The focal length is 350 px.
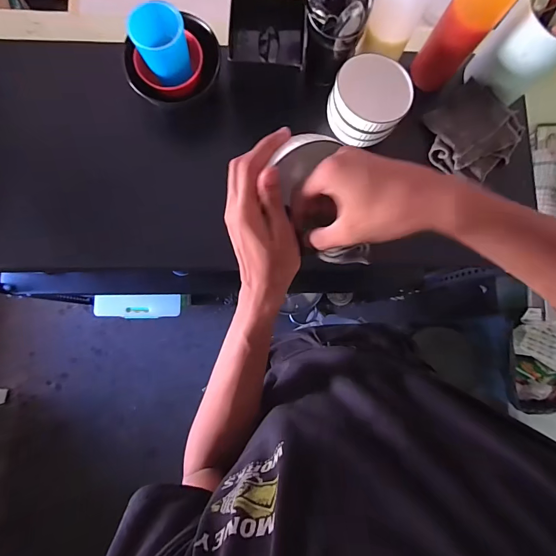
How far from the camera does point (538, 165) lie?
87.4 cm

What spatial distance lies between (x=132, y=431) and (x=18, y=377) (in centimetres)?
58.0

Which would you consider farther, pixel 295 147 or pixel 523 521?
pixel 295 147

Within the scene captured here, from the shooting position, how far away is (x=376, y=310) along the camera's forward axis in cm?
161.0

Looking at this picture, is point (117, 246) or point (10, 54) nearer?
point (10, 54)

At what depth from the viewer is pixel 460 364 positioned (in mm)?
1261

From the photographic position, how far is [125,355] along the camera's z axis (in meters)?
1.58

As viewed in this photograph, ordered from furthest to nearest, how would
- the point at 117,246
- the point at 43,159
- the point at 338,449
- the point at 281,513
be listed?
the point at 117,246 → the point at 43,159 → the point at 338,449 → the point at 281,513

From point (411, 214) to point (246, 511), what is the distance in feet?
0.82

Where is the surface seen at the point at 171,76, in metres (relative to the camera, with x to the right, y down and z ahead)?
(-0.163, -0.309, 0.533)

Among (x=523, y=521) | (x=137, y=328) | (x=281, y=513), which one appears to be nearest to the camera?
(x=523, y=521)

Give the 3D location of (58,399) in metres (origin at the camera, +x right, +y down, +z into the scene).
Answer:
(-0.957, 0.529, 1.521)

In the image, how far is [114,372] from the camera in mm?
1575

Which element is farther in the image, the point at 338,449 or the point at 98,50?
the point at 98,50

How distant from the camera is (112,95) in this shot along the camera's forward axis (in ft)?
2.32

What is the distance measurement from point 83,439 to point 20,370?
1.321 ft

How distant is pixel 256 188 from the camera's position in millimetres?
326

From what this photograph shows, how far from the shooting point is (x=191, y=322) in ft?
5.09

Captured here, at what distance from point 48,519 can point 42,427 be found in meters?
0.38

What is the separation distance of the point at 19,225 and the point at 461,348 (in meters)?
1.33

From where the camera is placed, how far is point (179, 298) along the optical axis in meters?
1.20

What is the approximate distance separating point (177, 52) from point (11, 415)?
1639 millimetres

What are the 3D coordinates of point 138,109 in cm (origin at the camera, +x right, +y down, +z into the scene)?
(-29.9, -36.2, 74.6)
